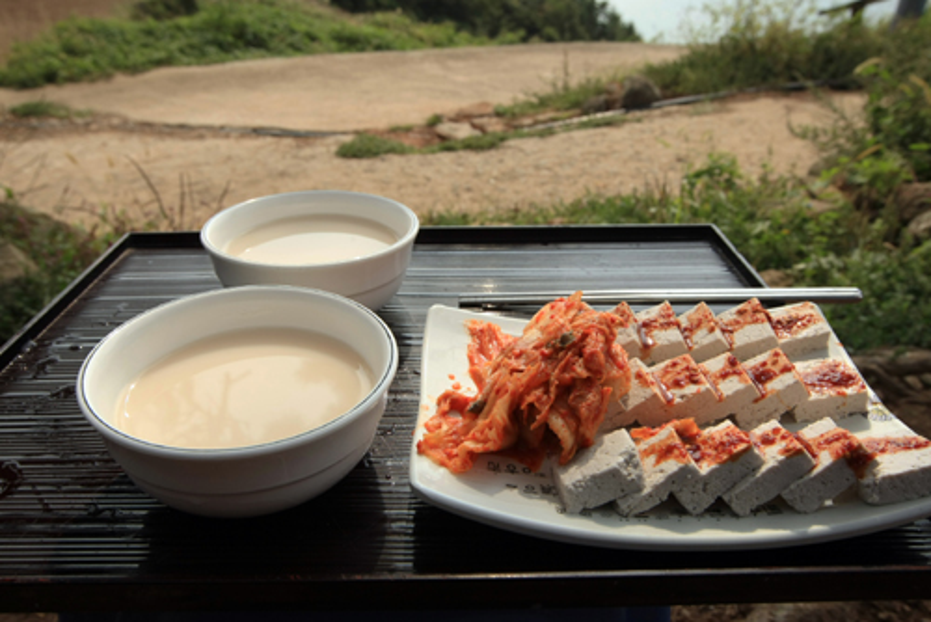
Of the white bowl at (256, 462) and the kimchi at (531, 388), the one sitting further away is the kimchi.
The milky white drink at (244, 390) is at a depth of 0.38m.
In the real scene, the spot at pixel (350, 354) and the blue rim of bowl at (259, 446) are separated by 0.09m, point to point.
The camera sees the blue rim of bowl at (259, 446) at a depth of 0.32m.
